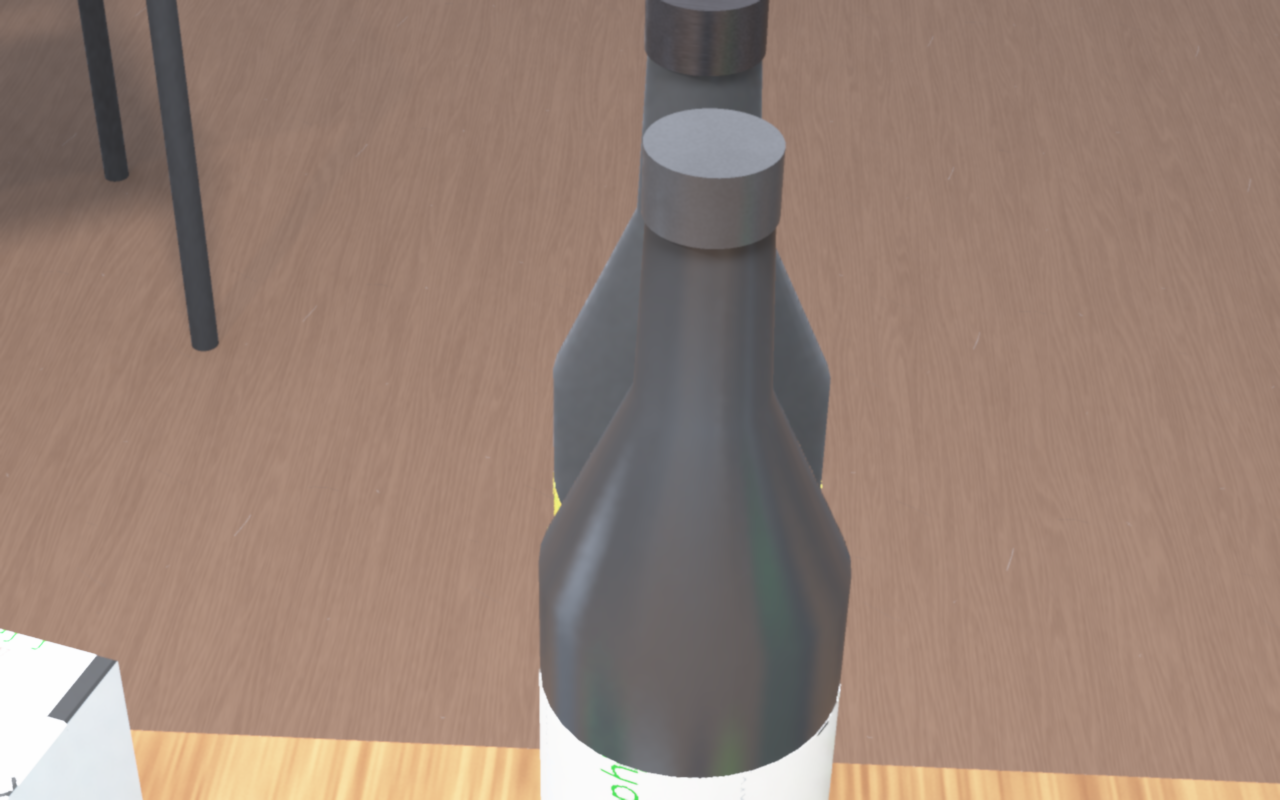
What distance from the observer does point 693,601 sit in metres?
0.47

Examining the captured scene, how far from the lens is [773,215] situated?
433 mm

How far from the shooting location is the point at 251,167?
243.6cm

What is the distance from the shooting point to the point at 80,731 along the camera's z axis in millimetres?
543

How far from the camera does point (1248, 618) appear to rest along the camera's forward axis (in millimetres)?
1824

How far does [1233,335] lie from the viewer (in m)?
2.19

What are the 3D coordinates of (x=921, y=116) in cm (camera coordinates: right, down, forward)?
(35.2, -35.5, 257.0)

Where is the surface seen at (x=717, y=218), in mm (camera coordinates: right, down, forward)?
(16, -38, 425)

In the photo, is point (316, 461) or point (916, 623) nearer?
point (916, 623)

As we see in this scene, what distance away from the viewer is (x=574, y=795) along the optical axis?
511 mm

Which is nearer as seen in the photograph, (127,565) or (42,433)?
(127,565)

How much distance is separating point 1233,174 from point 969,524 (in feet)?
2.56

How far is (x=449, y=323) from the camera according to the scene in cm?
217.7

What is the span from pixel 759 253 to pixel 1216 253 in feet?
6.53

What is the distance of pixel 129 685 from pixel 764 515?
136.2 cm

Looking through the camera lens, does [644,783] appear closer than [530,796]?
Yes

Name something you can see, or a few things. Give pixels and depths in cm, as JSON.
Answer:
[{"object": "bottle", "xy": [696, 519], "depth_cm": 46.0}]
